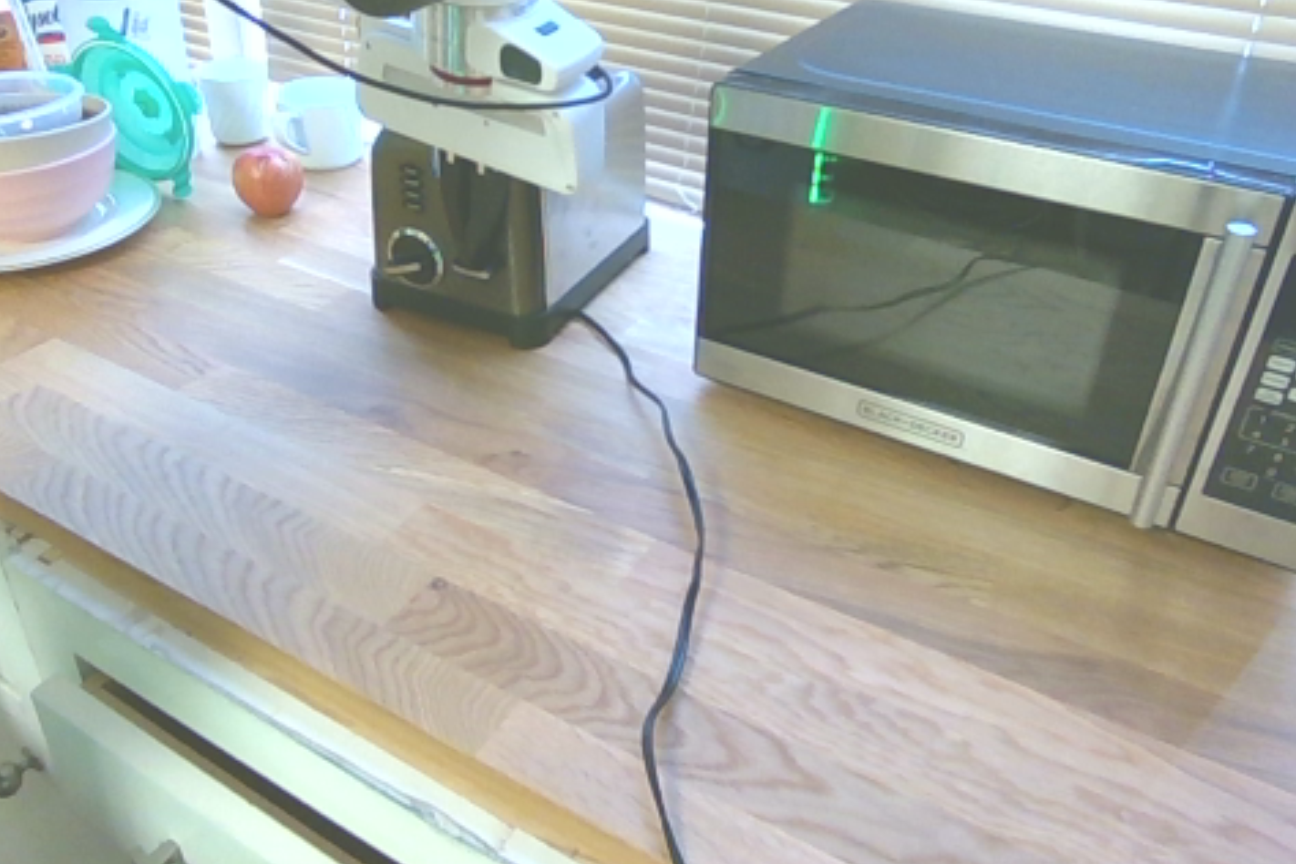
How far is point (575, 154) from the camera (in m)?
0.720
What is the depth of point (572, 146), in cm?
71.7
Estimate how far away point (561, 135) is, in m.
0.722
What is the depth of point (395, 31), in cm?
76.6
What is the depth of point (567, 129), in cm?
71.1
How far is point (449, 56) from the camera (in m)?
0.707
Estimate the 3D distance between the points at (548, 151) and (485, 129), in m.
0.052
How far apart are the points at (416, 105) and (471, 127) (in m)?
0.048
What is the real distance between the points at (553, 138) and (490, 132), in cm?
5.3
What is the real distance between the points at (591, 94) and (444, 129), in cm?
12.2
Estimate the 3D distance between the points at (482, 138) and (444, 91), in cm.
4.2
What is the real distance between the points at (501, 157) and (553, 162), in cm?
4.4
